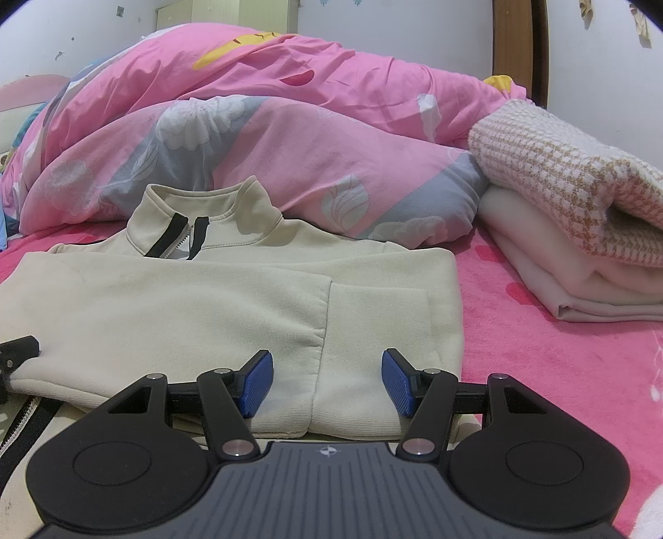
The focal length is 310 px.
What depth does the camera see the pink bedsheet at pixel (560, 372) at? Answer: about 159 millimetres
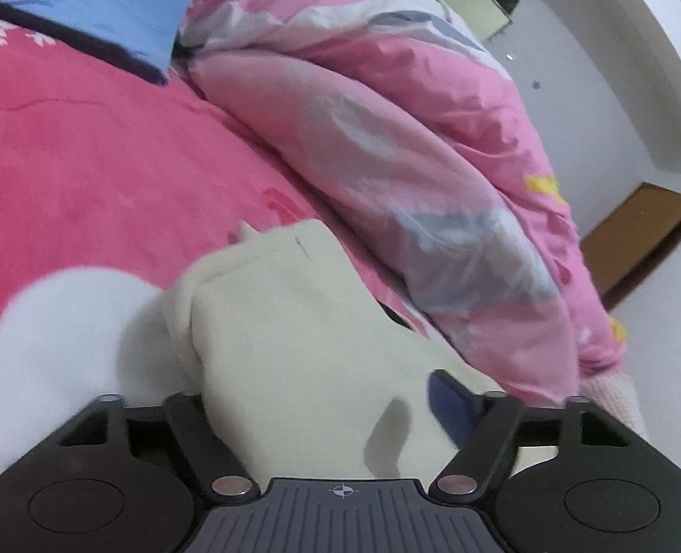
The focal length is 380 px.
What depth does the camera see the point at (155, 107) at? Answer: about 261 millimetres
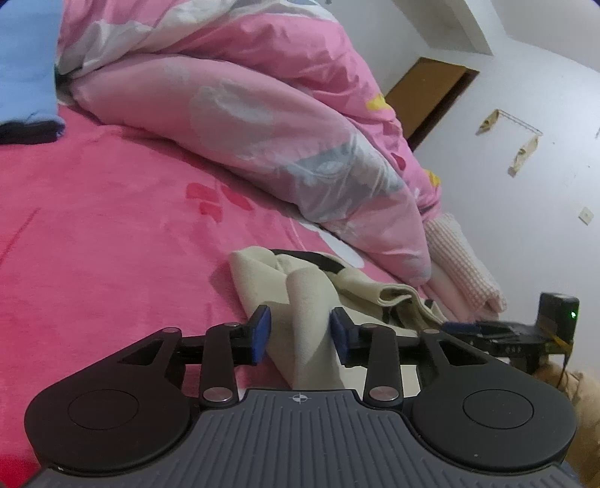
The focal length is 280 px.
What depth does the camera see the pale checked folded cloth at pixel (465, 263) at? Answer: about 608 millimetres
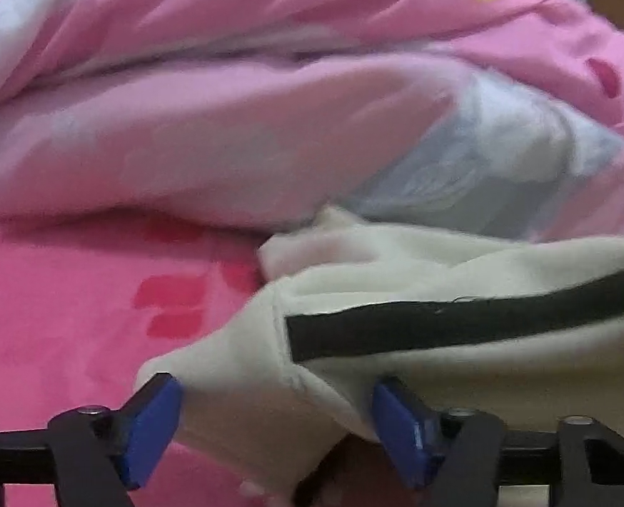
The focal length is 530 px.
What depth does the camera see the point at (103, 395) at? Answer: about 226 millimetres
